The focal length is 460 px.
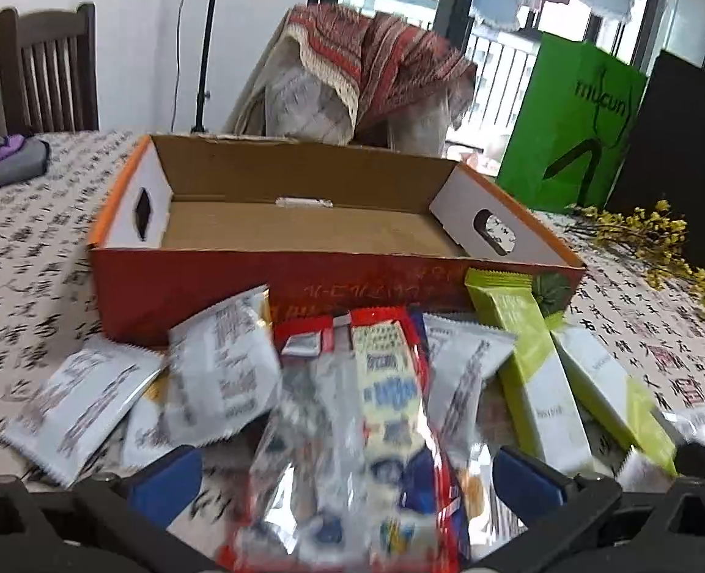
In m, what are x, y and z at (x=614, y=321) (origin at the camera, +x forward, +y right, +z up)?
(0.401, 0.261, -0.029)

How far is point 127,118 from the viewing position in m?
1.413

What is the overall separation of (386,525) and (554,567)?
10.9 centimetres

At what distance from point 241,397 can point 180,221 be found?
10.00 inches

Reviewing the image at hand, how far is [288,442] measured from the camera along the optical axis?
0.174m

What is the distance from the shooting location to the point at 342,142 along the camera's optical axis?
1073 millimetres

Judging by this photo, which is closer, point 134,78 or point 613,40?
point 134,78

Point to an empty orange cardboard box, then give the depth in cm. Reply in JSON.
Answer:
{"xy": [290, 222], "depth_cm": 42.7}

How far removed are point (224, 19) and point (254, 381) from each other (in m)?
1.696

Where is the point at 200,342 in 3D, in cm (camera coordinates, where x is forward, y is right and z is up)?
(21.6, -7.5, -2.7)

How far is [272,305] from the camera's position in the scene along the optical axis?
9.99 inches

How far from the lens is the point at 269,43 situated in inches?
45.22

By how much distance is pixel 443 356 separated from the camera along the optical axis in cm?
23.2

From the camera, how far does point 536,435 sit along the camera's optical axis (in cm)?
21.7

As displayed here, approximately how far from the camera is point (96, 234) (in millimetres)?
215

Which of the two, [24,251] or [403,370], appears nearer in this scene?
[403,370]

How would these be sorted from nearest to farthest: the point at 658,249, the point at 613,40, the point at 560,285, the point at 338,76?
the point at 560,285 < the point at 658,249 < the point at 338,76 < the point at 613,40

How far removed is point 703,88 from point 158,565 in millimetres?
809
